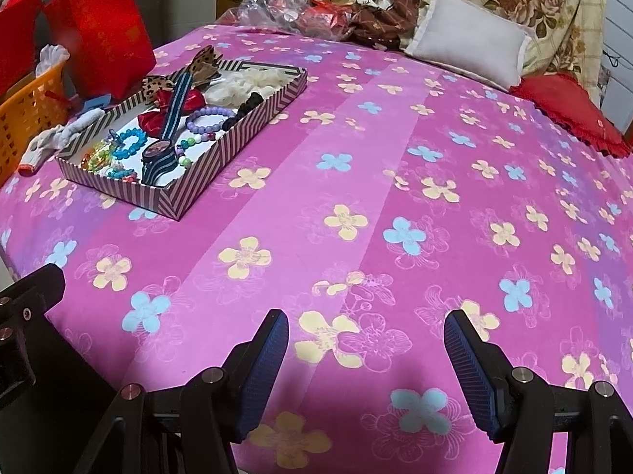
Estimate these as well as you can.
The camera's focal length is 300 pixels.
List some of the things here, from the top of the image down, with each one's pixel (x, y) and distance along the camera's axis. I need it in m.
red pillow: [560, 96], 0.677 m
blue beaded bracelet: [120, 153], 0.260 m
striped cardboard box: [172, 200], 0.210 m

